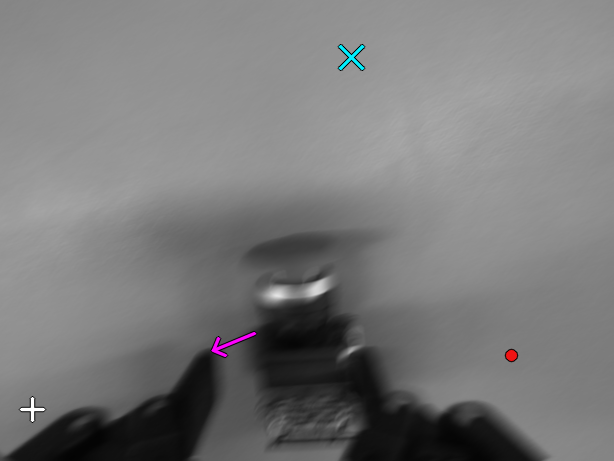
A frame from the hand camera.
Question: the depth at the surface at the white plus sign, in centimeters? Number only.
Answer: 18

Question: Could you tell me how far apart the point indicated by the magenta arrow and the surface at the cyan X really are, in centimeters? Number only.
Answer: 14

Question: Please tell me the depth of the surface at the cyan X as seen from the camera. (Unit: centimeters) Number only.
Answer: 15

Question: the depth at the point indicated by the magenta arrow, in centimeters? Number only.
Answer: 16

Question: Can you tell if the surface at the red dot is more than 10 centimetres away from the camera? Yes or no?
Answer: Yes.

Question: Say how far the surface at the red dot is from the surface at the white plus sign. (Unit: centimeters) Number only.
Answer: 23

